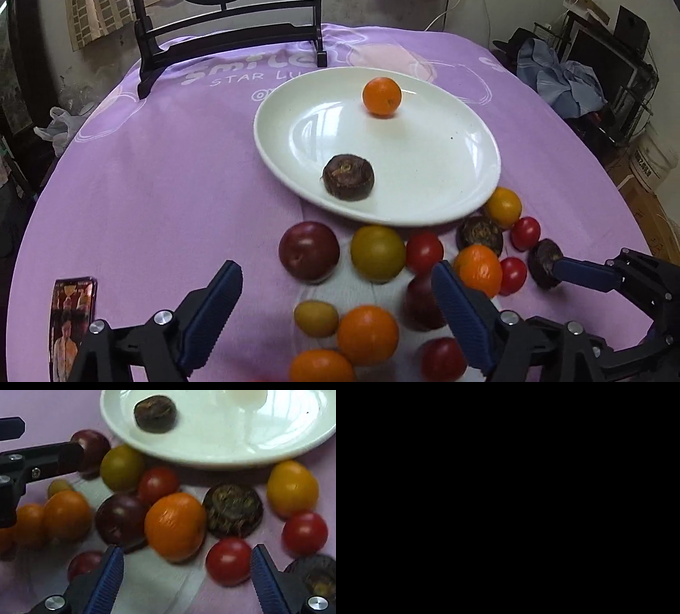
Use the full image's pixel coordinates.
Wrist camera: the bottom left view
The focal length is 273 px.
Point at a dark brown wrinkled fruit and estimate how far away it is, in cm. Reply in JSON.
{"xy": [155, 412], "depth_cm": 24.2}
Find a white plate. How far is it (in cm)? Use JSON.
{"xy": [297, 427], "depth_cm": 24.0}
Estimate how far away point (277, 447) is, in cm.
22.5
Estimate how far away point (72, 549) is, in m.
0.194
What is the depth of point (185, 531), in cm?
15.9
